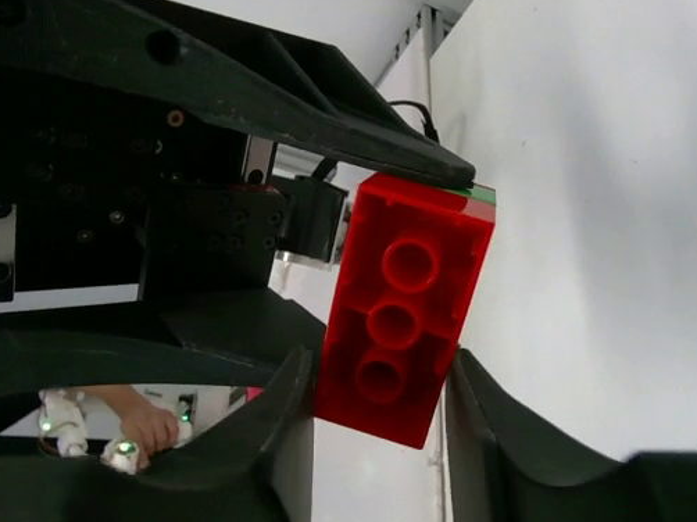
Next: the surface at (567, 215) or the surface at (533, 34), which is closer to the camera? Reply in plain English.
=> Depth-wise, of the surface at (567, 215) and the surface at (533, 34), the nearer is the surface at (567, 215).
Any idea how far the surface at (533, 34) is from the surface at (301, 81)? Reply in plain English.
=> The surface at (533, 34) and the surface at (301, 81) sit about 38.7 centimetres from each other.
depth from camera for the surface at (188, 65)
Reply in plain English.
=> The surface at (188, 65) has a depth from the camera of 13.5 centimetres.
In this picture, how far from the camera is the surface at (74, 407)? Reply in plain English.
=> The surface at (74, 407) sits 93.3 centimetres from the camera.
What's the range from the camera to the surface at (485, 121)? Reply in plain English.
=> The depth of the surface at (485, 121) is 51.2 centimetres.
